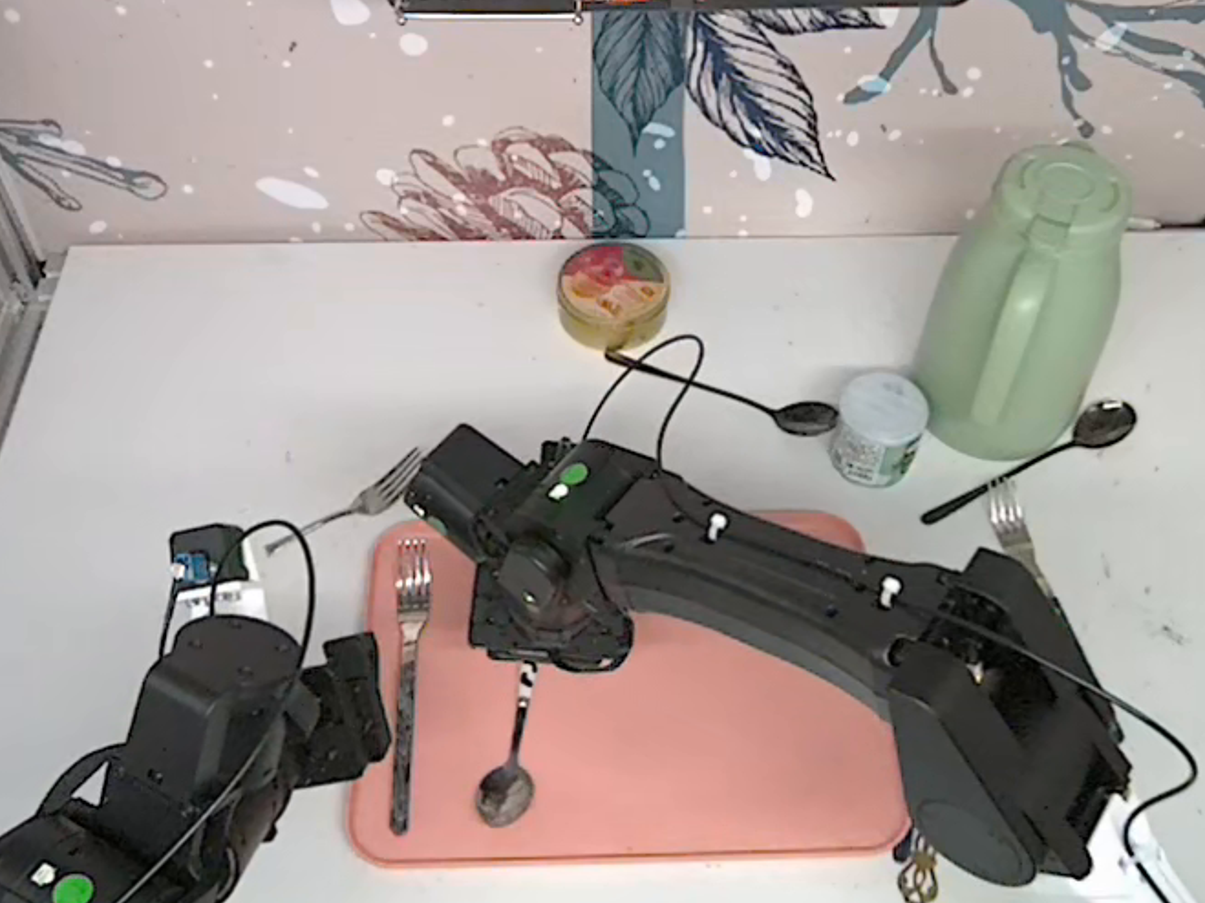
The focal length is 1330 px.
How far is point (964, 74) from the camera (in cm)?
118.2
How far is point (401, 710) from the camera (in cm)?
93.6
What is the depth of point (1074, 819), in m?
0.60
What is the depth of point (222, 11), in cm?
110.2
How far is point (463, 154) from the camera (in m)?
1.21
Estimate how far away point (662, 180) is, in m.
1.25
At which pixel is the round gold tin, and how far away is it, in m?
(611, 298), 1.158 m
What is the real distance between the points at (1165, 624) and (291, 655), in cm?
68.8
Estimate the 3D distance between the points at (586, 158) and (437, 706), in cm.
52.8
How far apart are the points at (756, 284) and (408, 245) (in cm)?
33.0
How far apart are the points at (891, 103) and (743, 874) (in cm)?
67.9
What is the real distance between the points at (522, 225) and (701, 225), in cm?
17.1
